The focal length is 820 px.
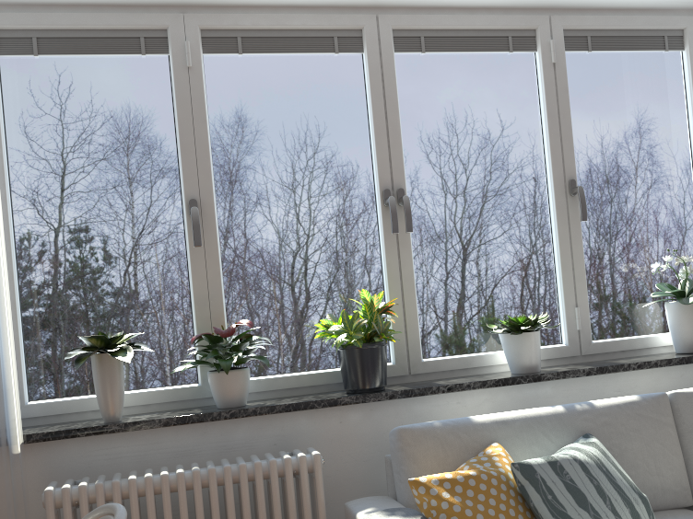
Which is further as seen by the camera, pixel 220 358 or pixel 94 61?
pixel 94 61

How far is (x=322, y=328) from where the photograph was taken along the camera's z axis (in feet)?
10.2

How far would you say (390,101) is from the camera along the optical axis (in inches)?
130

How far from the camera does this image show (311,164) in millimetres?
3255

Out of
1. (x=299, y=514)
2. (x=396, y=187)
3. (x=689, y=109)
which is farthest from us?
(x=689, y=109)

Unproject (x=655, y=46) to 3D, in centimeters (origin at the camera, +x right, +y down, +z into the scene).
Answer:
(137, -94, 363)

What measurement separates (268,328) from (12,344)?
922mm

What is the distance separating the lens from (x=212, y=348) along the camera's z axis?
290 centimetres

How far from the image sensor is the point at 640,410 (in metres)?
2.83

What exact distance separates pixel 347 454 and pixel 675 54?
7.59ft

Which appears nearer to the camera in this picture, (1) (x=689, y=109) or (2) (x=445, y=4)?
(2) (x=445, y=4)

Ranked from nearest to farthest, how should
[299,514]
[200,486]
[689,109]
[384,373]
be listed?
1. [200,486]
2. [299,514]
3. [384,373]
4. [689,109]

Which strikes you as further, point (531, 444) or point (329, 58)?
point (329, 58)

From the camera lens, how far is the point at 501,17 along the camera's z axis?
3.45 meters

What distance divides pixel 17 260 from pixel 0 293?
367mm

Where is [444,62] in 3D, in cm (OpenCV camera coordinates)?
(41, -81, 342)

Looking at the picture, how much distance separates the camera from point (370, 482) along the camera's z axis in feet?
9.64

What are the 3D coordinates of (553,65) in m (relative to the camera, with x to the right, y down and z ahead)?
(0.88, -0.82, 3.48)

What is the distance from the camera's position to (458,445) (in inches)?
104

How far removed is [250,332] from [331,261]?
0.42m

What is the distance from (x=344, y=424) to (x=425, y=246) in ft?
2.73

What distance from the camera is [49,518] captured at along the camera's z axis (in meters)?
2.49

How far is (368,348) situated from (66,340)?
110 centimetres
